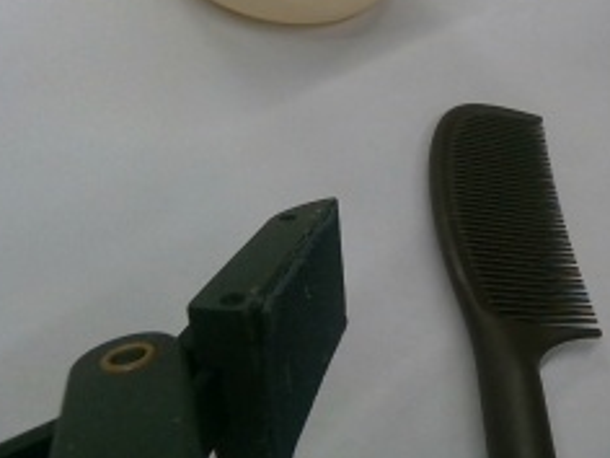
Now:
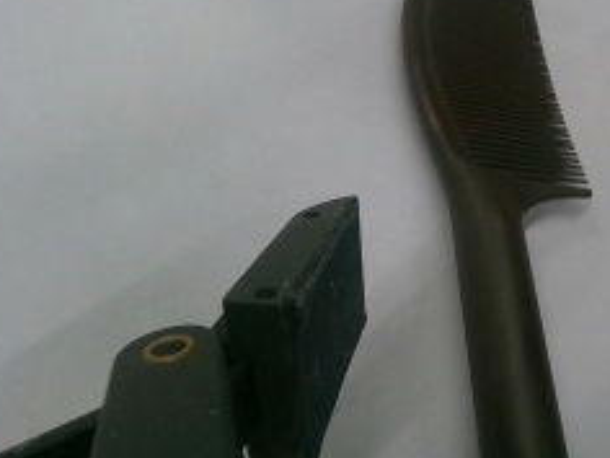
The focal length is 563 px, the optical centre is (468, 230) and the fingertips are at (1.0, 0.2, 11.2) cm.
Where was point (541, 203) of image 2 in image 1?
[555, 346]
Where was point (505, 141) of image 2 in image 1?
[522, 286]
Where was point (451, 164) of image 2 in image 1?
[477, 316]
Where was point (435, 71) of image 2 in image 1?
[459, 218]
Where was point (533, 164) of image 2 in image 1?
[547, 307]
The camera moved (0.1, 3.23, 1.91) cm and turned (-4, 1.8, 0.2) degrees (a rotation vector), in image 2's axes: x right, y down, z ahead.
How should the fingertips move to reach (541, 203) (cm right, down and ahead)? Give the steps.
Match in image 1: (555, 346)
Lens distortion: small
With the camera's turn undone = (555, 346) rotated by (4, -1.8, -0.2) degrees = (536, 305)
Disparity in y = 305 − 203 = 102 px
Pixels from centre = 305 − 230 = 75 px
Depth = (focal length × move down − pixels from centre × move ahead) ÷ disparity = (563 × 3.23 − 75 × 1.91) ÷ 102 = (1818.49 − 143.25) ÷ 102 = 1675.24 ÷ 102 = 16.4 cm
Right of the camera = (x − centre x) × depth ÷ focal length = (541 − 468) × 16.4 ÷ 563 = 2.1 cm
Down from the camera = (y − centre y) × depth ÷ focal length = (203 − 230) × 16.4 ÷ 563 = -0.8 cm
From the fingertips = (right, down, depth) − fingertips = (2.1, -0.8, 16.4) − (1.0, 0.2, 11.2) = (1.1, -1.0, 5.2) cm
Between the fingers? no
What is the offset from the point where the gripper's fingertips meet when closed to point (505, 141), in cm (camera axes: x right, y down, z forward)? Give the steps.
Match in image 1: (522, 286)
Lens distortion: small
With the camera's turn undone = (522, 286) rotated by (4, -1.8, -0.2) degrees = (504, 246)
Disparity in y = 246 − 141 = 105 px
Pixels from centre = 246 − 230 = 16 px
Depth = (focal length × move down − pixels from centre × move ahead) ÷ disparity = (563 × 3.23 − 16 × 1.91) ÷ 105 = (1818.49 − 30.56) ÷ 105 = 1787.93 ÷ 105 = 17.0 cm
Right of the camera = (x − centre x) × depth ÷ focal length = (505 − 468) × 17.0 ÷ 563 = 1.1 cm
Down from the camera = (y − centre y) × depth ÷ focal length = (141 − 230) × 17.0 ÷ 563 = -2.7 cm
From the fingertips = (right, down, depth) − fingertips = (1.1, -2.7, 17.0) − (1.0, 0.2, 11.2) = (0.1, -2.9, 5.8) cm
Between the fingers? no
